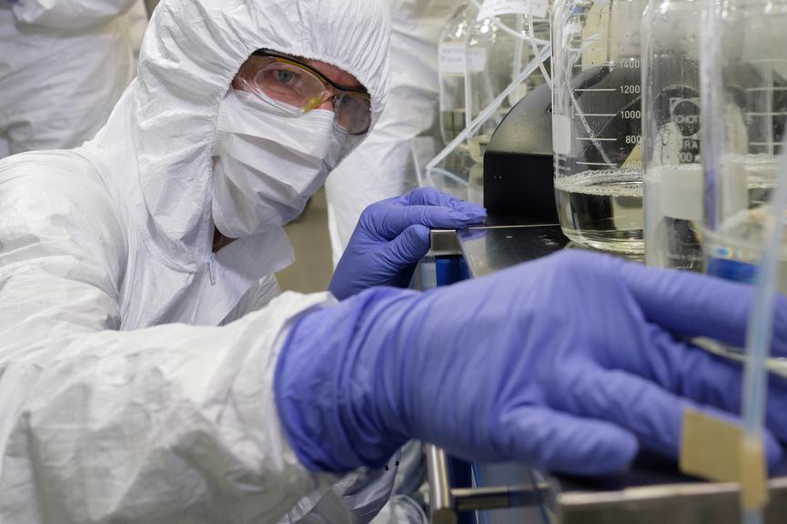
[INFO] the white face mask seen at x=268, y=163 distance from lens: 113.8 cm
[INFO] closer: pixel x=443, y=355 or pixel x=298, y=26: pixel x=443, y=355
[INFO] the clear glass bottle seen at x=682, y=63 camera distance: 84.5 cm
